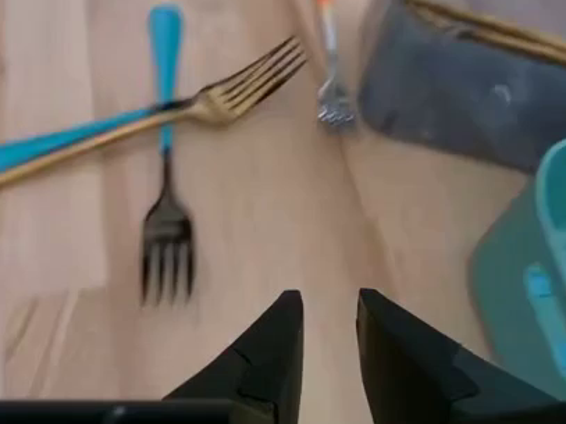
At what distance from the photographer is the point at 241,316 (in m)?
0.22

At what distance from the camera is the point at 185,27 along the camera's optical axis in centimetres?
29.4

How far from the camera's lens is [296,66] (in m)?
0.29

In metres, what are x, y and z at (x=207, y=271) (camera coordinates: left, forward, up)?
(0.037, 0.225, -0.030)

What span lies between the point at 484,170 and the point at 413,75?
78mm

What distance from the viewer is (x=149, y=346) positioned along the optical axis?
205 millimetres

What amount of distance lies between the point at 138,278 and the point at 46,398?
0.209 feet

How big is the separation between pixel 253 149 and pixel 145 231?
0.08m

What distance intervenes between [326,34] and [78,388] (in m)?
0.26

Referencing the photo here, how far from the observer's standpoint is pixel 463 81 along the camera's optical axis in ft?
0.83

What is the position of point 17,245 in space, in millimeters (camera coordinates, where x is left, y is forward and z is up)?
(127, 216, -16)

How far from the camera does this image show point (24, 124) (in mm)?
244

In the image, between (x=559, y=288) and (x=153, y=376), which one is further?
(x=153, y=376)

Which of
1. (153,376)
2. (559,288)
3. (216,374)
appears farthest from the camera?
(153,376)

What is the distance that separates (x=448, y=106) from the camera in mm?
272

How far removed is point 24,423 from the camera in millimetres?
34

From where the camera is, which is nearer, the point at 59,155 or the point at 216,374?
the point at 216,374

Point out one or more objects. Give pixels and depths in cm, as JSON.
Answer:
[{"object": "orange-handled fork", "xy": [327, 46], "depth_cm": 30.6}, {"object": "gold fork", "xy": [214, 106], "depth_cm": 26.2}]
